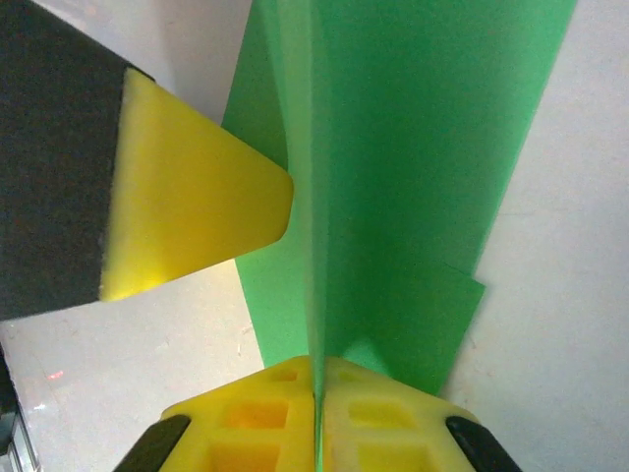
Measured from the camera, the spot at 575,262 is 6.9 centimetres away.
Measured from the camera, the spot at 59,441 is 23.4 centimetres away.
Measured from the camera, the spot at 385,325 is 9.2 centimetres away.
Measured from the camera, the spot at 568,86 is 7.0 centimetres away.
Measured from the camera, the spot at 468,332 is 8.1 centimetres away.
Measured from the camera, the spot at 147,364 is 16.6 centimetres away.
